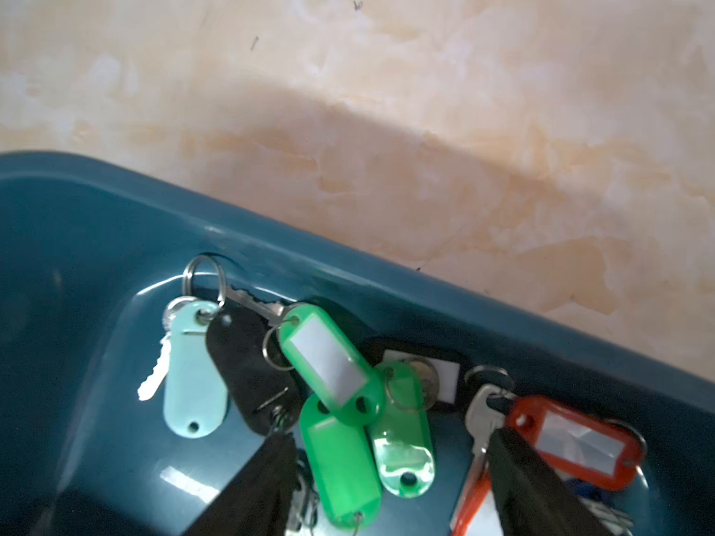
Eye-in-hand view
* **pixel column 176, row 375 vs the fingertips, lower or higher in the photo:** Higher.
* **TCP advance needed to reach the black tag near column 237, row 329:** 3.7 centimetres.
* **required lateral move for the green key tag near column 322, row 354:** Left.
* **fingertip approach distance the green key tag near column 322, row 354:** 2.9 centimetres.
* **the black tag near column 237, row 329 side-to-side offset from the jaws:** Left 5.9 centimetres.
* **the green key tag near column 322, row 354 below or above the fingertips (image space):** Above.
